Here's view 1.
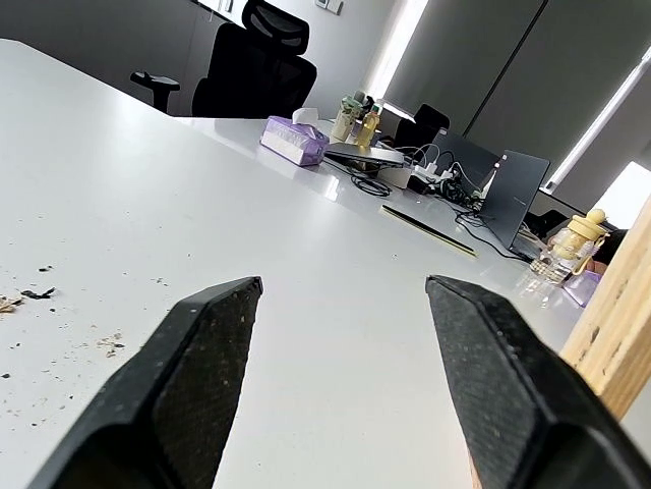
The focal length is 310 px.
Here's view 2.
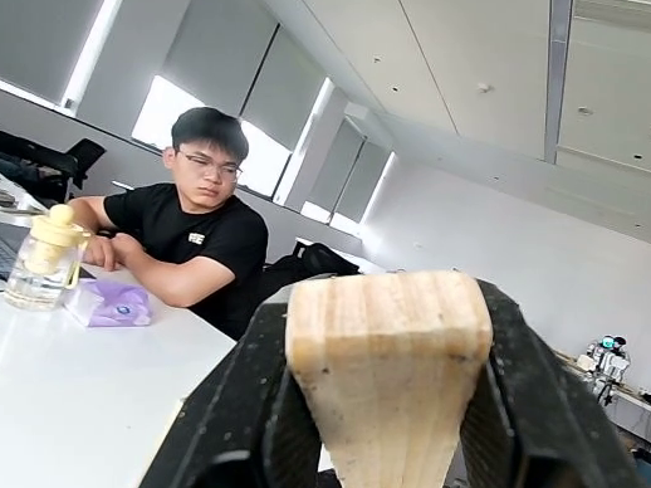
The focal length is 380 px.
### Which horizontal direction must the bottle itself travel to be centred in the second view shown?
Right.

